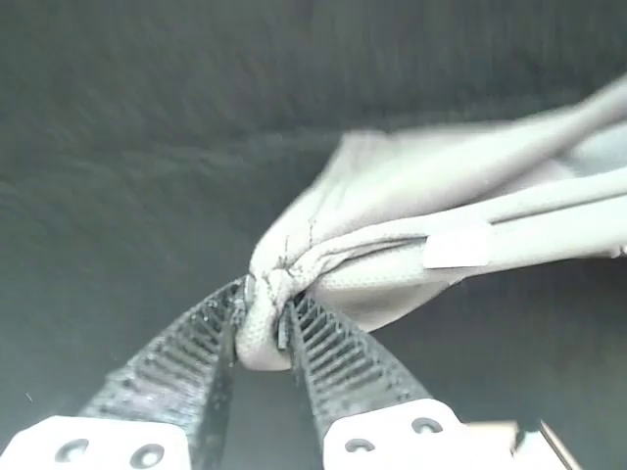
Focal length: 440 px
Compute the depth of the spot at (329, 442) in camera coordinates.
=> It's about 7.5 centimetres away.
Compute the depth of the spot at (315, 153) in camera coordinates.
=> It's about 27.2 centimetres away.
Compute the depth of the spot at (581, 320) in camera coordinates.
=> It's about 24.9 centimetres away.
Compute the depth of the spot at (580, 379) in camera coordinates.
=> It's about 25.3 centimetres away.
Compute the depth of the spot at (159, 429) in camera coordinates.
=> It's about 7.4 centimetres away.
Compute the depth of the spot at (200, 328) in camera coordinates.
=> It's about 11.1 centimetres away.
